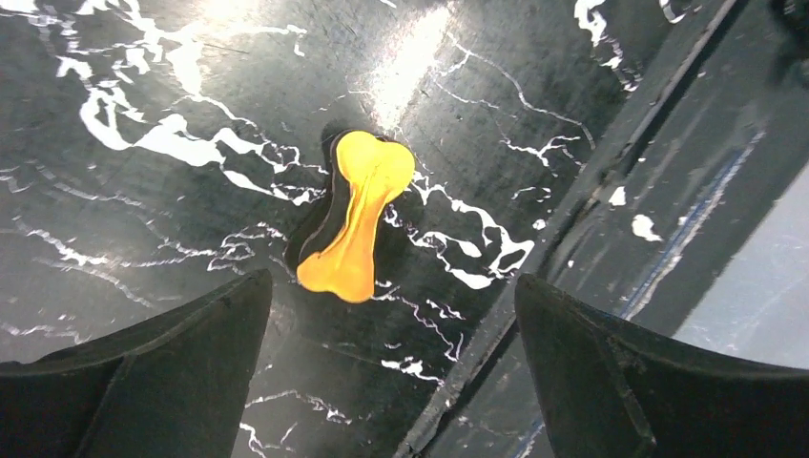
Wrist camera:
How far is it from the fingertips to the orange bone-shaped eraser seen at (355,215) in centimeters? Digits only.
3.8

